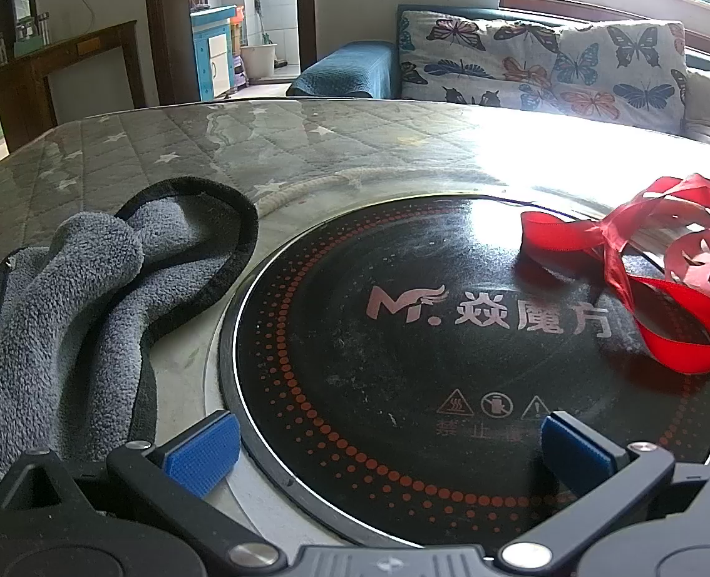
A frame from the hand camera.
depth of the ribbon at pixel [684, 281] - 7.8 inches
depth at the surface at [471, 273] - 8.6 inches
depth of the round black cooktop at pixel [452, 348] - 7.0 inches
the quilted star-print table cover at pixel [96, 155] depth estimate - 15.6 inches
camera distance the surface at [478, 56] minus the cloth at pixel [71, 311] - 51.4 inches
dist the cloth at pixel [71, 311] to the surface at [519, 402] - 6.2 inches
